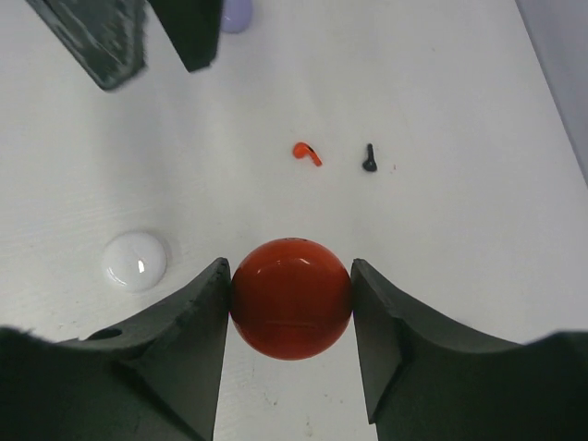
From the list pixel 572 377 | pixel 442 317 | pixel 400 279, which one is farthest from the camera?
pixel 400 279

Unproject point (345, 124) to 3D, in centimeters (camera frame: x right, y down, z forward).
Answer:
(5.5, -10.3, 38.6)

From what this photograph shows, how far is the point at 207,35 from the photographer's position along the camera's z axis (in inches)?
6.80

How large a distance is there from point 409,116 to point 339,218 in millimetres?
156

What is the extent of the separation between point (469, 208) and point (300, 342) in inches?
13.73

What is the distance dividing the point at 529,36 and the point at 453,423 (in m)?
0.644

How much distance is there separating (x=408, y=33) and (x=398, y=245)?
0.264 metres

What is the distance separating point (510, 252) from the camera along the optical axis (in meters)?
0.421

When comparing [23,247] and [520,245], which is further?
[520,245]

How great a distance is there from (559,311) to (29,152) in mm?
578

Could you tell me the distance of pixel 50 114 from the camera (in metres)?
0.303

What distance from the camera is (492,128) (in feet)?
1.479

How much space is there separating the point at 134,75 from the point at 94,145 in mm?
250

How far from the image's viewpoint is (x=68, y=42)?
0.292 feet

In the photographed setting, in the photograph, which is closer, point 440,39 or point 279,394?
point 279,394

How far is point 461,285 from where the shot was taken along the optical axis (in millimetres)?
392

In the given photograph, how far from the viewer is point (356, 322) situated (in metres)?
0.136

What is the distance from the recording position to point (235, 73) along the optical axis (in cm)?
36.0

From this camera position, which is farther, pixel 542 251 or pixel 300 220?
pixel 542 251

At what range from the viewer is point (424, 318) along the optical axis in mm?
85

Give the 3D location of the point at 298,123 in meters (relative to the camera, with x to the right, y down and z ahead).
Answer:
(0.004, -0.099, 0.370)

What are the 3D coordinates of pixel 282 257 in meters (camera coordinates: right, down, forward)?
(-0.004, 0.014, 0.133)

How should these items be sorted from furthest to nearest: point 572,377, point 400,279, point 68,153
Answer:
point 400,279 → point 68,153 → point 572,377
